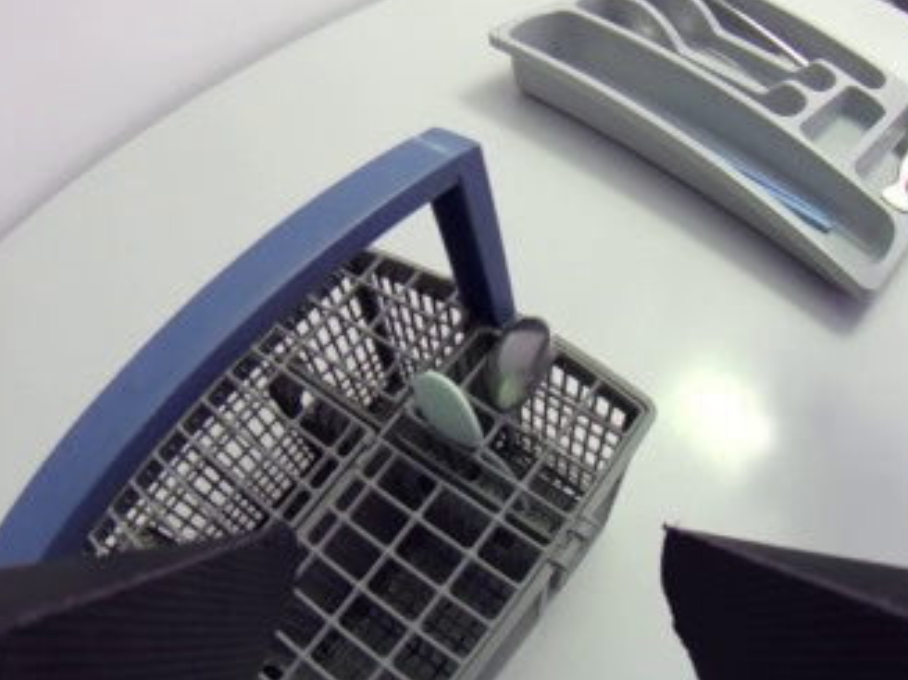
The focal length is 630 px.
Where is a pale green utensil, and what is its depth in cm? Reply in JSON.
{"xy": [445, 406], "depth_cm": 19.4}
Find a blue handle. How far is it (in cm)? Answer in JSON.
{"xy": [259, 317], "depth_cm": 12.4}
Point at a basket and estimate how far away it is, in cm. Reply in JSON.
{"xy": [420, 581], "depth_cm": 19.0}
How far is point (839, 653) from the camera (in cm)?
5.4
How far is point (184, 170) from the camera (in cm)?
49.5
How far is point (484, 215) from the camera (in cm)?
17.9
